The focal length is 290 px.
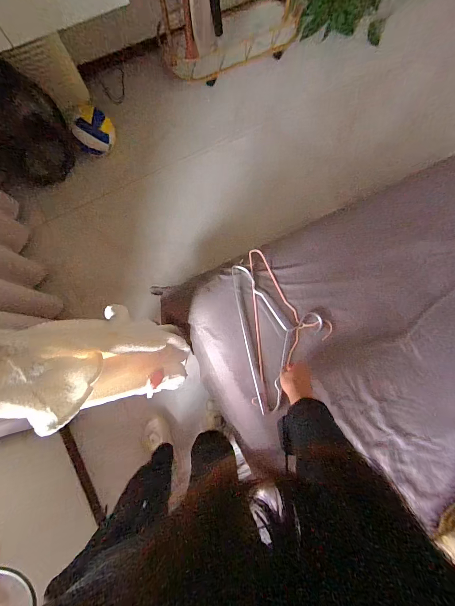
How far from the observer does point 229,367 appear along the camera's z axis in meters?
0.79

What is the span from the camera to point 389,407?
0.78 metres

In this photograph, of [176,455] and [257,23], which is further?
[257,23]

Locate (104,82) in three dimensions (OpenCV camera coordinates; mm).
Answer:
(-587, -1057, 1404)

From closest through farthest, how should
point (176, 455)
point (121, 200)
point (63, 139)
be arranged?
point (176, 455) < point (63, 139) < point (121, 200)

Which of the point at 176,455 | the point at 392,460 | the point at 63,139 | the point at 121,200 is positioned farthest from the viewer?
the point at 121,200

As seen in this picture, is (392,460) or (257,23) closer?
(392,460)

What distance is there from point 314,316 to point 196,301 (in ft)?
1.07

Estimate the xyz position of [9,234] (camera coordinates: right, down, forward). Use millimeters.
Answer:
(-960, -301, 1293)

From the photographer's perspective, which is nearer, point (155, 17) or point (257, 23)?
point (155, 17)

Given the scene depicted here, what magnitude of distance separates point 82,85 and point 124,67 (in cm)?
22.3

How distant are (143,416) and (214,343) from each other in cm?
67.2

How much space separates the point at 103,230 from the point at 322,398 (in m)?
1.47

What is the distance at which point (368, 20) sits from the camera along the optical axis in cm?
153.0

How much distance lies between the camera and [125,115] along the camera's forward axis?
1.51 meters

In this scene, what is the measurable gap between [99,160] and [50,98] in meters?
0.30

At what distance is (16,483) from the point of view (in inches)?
31.82

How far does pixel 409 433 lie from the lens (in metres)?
0.77

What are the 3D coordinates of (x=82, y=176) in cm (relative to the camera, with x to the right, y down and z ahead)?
(-73.5, -64.1, 148.4)

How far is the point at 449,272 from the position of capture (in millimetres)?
905

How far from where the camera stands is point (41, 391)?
328 millimetres

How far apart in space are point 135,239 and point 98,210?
243 millimetres

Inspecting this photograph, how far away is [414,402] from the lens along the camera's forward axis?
2.558 feet
